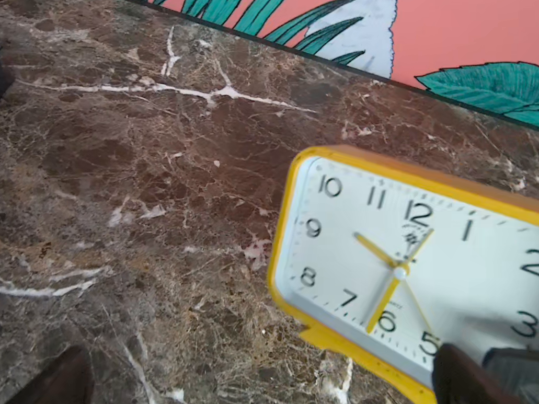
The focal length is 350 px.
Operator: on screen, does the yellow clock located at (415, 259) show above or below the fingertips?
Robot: above
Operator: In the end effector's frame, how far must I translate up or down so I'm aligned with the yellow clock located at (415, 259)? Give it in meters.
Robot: down: 0.033 m
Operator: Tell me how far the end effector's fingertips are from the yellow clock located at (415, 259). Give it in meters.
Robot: 0.115 m
